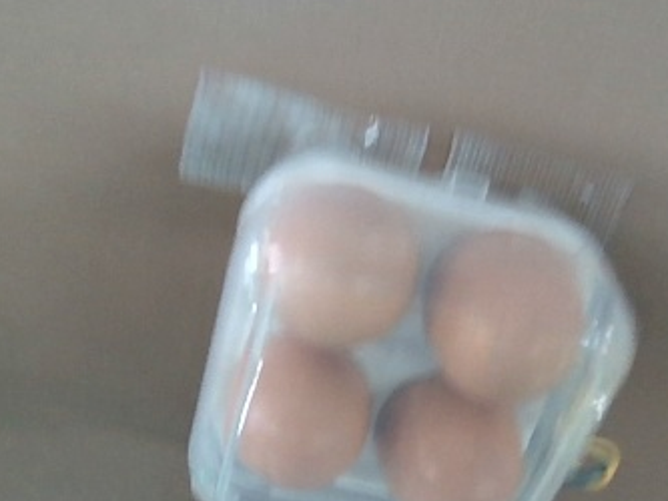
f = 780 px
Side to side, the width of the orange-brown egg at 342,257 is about 4.0 centimetres.
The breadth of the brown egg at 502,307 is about 4.1 centimetres.
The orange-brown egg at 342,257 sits 19.8 centimetres from the camera.
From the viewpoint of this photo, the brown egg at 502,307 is 19.8 centimetres away.
